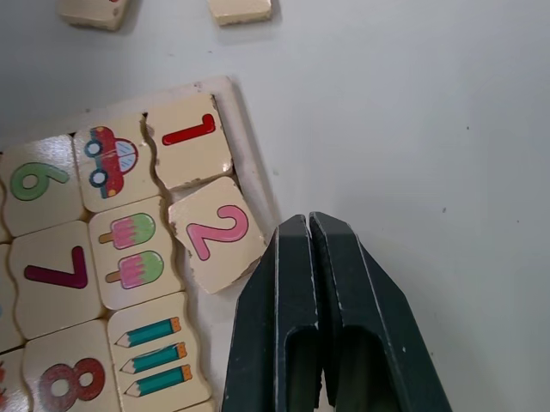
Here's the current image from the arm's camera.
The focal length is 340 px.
measured depth of the point at (368, 160): 130 mm
measured distance the point at (368, 160) to the point at (76, 197): 110 mm
3D distance between the point at (94, 350) and the point at (192, 398): 36 mm
